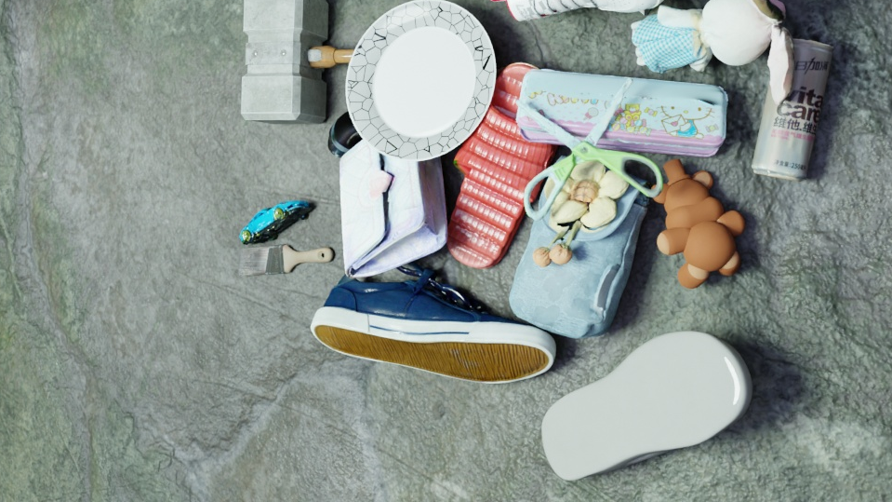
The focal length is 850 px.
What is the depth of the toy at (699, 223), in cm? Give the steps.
Opposite edges: (679, 160), (680, 284)
Actual size parallel to the image plane ~ 12.8 cm
Size in pixels = sqrt((680 - 679)**2 + (284 - 160)**2) = 124 px
Depth = focal length * actual size / size in pixels = 850 * 12.8 / 124 = 87.7 cm
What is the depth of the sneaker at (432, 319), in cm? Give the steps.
Opposite edges: (317, 310), (555, 359)
Actual size parallel to the image plane ~ 28.3 cm
Size in pixels = sqrt((555 - 317)**2 + (359 - 310)**2) = 243 px
Depth = focal length * actual size / size in pixels = 850 * 28.3 / 243 = 99.0 cm
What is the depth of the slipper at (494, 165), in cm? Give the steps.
Opposite edges: (535, 67), (447, 249)
Actual size parallel to the image plane ~ 22.8 cm
Size in pixels = sqrt((535 - 447)**2 + (249 - 67)**2) = 202 px
Depth = focal length * actual size / size in pixels = 850 * 22.8 / 202 = 95.9 cm
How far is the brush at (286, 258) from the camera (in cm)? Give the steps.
Opposite edges: (239, 262), (334, 256)
Actual size parallel to the image plane ~ 12.5 cm
Size in pixels = sqrt((334 - 239)**2 + (262 - 256)**2) = 95 px
Depth = focal length * actual size / size in pixels = 850 * 12.5 / 95 = 111.8 cm
